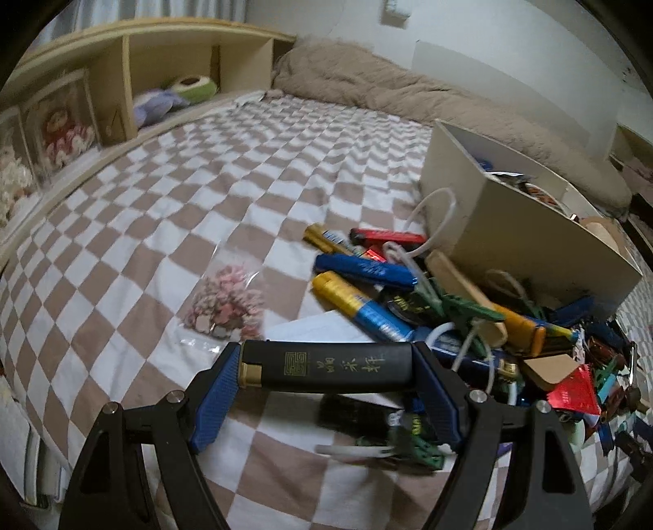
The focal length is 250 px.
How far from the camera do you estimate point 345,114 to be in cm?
66.2

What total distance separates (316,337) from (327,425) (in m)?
0.056

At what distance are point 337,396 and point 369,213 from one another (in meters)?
0.212

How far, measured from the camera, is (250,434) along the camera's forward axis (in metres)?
0.107

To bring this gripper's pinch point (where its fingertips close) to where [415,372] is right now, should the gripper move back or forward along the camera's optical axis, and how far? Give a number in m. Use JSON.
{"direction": "back", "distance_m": 0.031}

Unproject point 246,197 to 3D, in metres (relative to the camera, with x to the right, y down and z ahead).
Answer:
(-0.086, -0.091, 0.260)

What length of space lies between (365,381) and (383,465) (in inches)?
2.34

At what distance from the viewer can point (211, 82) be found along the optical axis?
0.557 metres

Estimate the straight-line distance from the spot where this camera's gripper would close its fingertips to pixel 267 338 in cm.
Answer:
3.8

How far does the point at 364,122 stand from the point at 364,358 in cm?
71.8

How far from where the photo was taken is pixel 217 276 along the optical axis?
165mm

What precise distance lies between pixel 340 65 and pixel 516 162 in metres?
0.793

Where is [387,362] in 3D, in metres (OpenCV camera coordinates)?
(0.028, 0.036, 0.103)

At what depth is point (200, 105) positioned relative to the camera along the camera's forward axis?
1.803 ft

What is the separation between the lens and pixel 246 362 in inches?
4.07

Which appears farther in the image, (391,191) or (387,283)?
(391,191)

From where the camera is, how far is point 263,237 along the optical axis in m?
0.219

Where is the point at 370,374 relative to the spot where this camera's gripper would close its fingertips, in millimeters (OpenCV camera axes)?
(20, 6, -30)

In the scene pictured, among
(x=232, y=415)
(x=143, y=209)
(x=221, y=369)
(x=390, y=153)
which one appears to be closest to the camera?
(x=221, y=369)

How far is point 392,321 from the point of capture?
16.0 cm

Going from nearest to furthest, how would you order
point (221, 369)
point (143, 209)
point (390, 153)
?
point (221, 369)
point (143, 209)
point (390, 153)

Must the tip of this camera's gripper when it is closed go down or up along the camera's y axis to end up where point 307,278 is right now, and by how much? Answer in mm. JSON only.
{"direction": "up", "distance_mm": 36}

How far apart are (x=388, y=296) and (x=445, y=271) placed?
50mm

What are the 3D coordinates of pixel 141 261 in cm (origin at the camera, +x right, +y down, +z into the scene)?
(-15.3, -1.5, 17.1)

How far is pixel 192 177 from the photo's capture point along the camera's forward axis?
0.279m

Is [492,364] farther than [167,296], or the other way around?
[167,296]

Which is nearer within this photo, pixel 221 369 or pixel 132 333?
pixel 221 369
